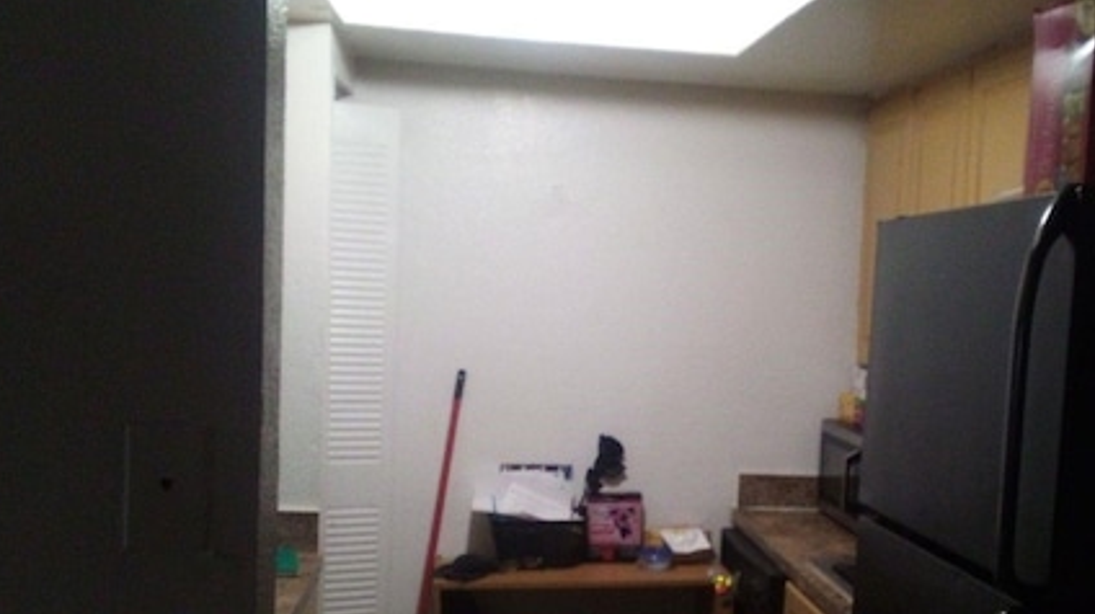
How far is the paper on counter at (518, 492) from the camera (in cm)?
302.9
